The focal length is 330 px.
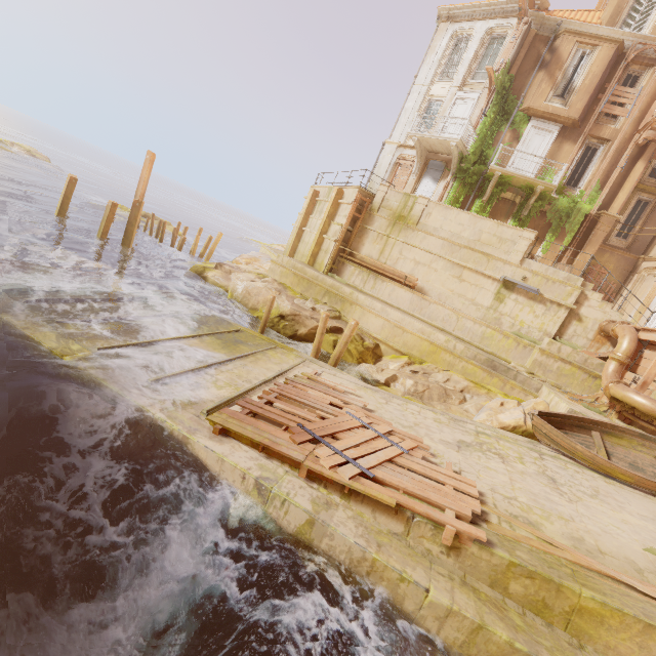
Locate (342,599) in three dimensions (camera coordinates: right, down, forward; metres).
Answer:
(0.23, 4.25, 5.14)

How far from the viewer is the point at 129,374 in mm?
7266

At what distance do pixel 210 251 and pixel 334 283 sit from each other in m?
10.2

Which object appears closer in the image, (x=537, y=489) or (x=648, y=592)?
(x=648, y=592)

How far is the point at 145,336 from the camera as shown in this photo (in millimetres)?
9445

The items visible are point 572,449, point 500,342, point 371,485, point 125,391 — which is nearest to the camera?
point 371,485

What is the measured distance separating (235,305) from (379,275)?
7735 millimetres

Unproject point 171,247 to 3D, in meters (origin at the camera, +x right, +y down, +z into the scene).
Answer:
(-10.95, -5.64, 22.98)

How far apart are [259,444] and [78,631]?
3.26 m

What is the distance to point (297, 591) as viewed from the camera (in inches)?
201

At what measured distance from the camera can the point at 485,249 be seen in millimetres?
15586

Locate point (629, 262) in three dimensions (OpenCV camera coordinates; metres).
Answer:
(17.56, -3.79, 19.08)

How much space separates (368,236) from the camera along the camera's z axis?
59.8 feet

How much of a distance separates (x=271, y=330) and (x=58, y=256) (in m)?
9.26

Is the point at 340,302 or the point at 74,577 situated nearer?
the point at 74,577

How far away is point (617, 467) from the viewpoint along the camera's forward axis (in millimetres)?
8461

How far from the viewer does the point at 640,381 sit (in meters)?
10.8

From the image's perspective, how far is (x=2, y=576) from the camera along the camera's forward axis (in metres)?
3.93

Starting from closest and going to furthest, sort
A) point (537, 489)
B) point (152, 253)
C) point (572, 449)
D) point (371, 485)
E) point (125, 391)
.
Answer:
point (371, 485) → point (125, 391) → point (537, 489) → point (572, 449) → point (152, 253)

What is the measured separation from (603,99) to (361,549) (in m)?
25.0

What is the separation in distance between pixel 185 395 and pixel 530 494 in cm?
787

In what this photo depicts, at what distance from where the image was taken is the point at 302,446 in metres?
6.35
